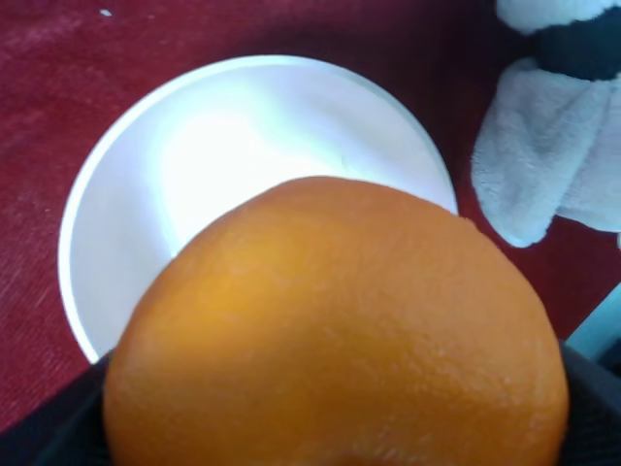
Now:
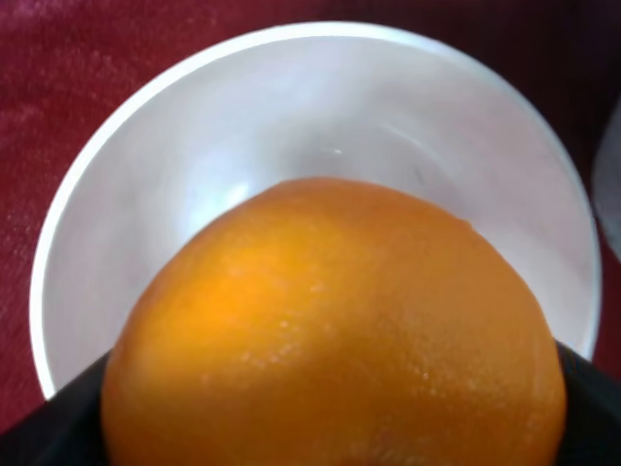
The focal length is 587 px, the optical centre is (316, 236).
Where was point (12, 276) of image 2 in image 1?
[24, 244]
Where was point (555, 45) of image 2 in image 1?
[444, 60]
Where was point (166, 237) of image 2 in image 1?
[150, 210]
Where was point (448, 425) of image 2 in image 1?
moved
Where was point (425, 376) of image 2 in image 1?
moved
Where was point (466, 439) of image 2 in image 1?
moved
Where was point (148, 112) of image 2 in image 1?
[143, 118]
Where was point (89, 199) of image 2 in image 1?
[102, 182]
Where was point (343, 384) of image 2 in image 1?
moved
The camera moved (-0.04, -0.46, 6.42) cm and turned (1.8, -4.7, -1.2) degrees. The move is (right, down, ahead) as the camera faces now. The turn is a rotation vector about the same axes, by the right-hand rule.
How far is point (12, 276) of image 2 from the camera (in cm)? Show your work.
Same point in image 1: (24, 244)
Lens distortion: small
With the camera's turn undone = (24, 244) rotated by (-1.8, 4.7, 1.2) degrees = (81, 256)
Parallax in x = 81 - 12 = 69 px
Pixels from centre = 81 - 316 = -235 px
Depth = (focal length * move right - pixels from centre * move ahead) / parallax = (587 * (-0.04) - (-235) * 6.42) / 69 = (-23.48 - (-1508.7)) / 69 = 1485.22 / 69 = 21.5 cm
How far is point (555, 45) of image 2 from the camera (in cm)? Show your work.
Same point in image 1: (444, 60)
Lens distortion: small
With the camera's turn undone = (444, 60) rotated by (-1.8, 4.7, 1.2) degrees = (498, 80)
Parallax in x = 498 - 555 = -57 px
Pixels from centre = 498 - 316 = 182 px
Depth = (focal length * move right - pixels from centre * move ahead) / parallax = (587 * (-0.04) - 182 * 6.42) / (-57) = (-23.48 - 1168.44) / (-57) = -1191.92 / (-57) = 20.9 cm
